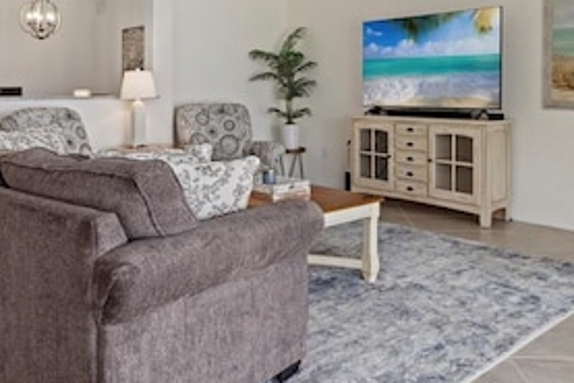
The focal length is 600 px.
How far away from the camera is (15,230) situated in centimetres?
199

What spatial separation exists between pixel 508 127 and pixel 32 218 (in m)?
4.09

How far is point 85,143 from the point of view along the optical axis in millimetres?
4922

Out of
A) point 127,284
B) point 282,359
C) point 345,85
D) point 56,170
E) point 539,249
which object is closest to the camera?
point 127,284

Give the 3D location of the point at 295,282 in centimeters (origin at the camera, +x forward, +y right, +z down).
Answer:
(236, 3, 33)

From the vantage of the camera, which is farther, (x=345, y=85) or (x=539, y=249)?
(x=345, y=85)

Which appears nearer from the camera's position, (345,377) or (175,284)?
(175,284)

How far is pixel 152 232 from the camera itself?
1832 mm

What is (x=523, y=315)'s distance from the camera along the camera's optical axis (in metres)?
3.14

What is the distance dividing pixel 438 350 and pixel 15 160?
1.91 meters

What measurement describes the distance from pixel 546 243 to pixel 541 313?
146 cm

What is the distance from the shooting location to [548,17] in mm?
4627

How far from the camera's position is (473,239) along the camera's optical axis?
15.0ft

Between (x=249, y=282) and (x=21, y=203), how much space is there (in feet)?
2.62

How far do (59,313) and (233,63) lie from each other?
15.7 feet

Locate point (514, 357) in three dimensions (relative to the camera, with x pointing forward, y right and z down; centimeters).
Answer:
(271, 97, 69)

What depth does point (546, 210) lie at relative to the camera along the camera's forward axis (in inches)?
196

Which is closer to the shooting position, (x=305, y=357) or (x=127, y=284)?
(x=127, y=284)

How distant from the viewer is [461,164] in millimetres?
4933

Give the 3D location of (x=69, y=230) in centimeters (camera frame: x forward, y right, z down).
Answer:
(177, -63, 10)

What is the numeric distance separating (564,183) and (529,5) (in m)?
1.46

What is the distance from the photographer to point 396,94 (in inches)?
218

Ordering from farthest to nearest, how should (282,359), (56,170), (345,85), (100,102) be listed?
(345,85), (100,102), (282,359), (56,170)
